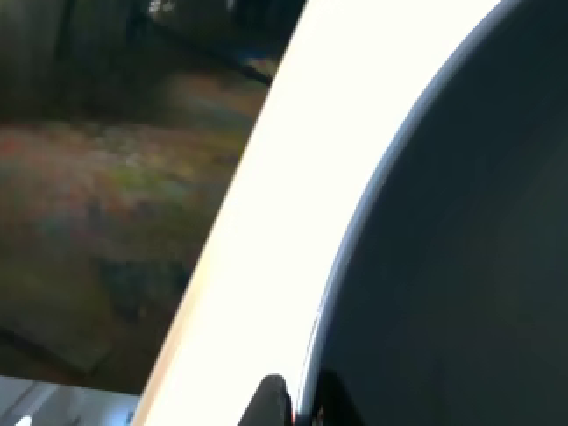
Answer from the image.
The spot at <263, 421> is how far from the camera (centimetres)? approximately 7.5 cm
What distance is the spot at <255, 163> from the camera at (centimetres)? approximately 60.5 cm
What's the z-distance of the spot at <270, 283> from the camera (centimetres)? approximately 64.9 cm
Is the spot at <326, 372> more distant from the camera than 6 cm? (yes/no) yes
